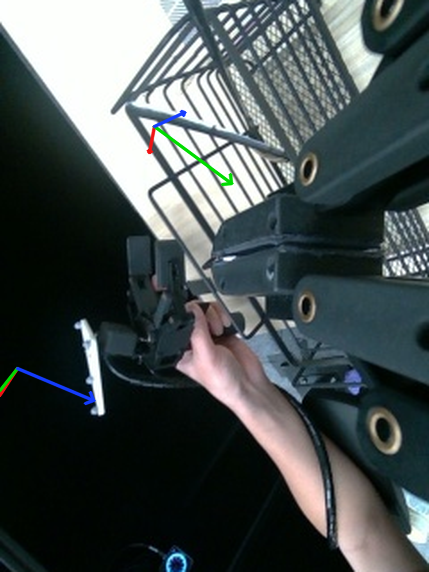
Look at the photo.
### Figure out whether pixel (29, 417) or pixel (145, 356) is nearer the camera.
pixel (145, 356)

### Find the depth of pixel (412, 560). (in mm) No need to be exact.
415 mm

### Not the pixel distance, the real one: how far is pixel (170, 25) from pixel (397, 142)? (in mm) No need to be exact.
338 mm

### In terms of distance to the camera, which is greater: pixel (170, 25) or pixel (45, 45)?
pixel (45, 45)

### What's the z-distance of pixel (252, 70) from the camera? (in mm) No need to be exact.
298 mm

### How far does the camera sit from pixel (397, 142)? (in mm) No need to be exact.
52 mm

